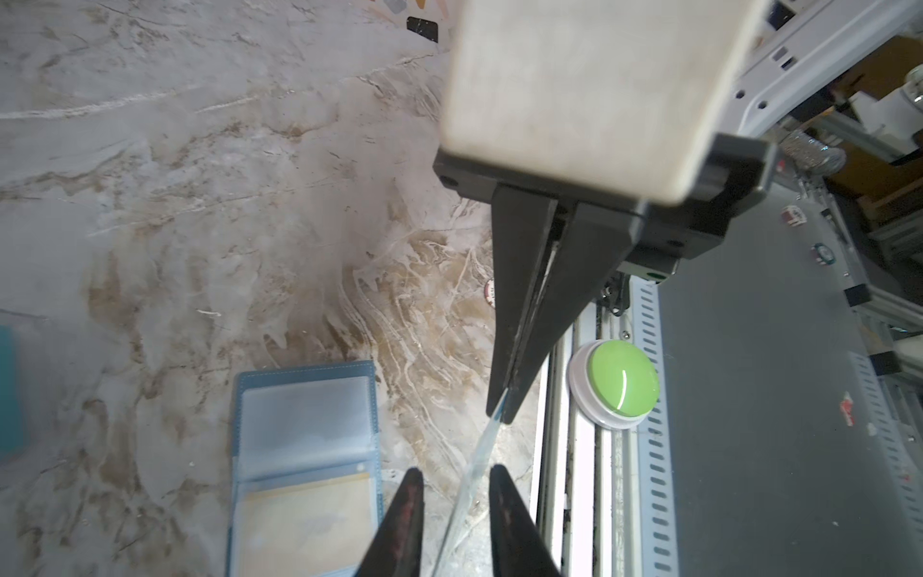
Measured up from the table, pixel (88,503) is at 0.0 centimeters.
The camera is 29.8 centimeters above the table.
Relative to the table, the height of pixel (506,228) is 21.6 centimeters.
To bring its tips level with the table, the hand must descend 19.5 centimeters.
